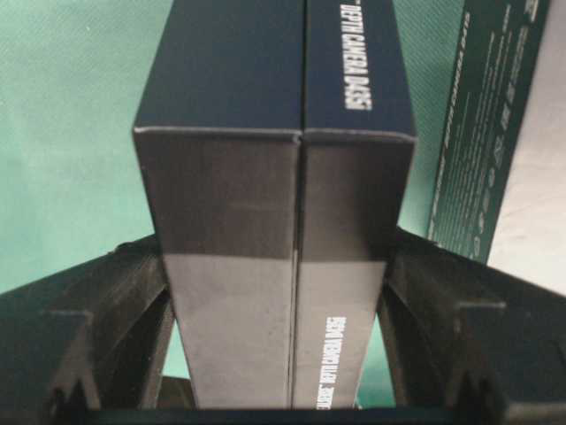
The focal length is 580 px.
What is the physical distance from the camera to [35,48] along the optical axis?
232 mm

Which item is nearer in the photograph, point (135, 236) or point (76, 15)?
point (76, 15)

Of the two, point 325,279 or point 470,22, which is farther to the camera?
point 470,22

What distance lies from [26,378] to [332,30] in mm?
80

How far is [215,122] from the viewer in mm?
94

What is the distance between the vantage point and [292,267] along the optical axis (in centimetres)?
11.8

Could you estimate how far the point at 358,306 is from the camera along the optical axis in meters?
0.13

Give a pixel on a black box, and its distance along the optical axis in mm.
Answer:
(275, 213), 107 mm

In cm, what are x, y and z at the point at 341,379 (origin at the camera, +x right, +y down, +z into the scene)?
(1.6, 4.0, 14.5)

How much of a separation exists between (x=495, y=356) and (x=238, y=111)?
0.06 meters

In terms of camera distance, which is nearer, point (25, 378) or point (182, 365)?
point (25, 378)

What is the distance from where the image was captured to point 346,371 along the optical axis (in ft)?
0.47

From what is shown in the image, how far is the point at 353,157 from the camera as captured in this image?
0.315 ft

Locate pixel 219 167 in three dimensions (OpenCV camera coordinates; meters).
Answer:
(-0.010, -0.009, 0.099)

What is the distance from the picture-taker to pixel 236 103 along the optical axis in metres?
0.10

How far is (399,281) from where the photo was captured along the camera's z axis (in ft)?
0.41

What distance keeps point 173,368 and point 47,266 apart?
0.09m

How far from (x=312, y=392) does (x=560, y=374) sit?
0.268 feet
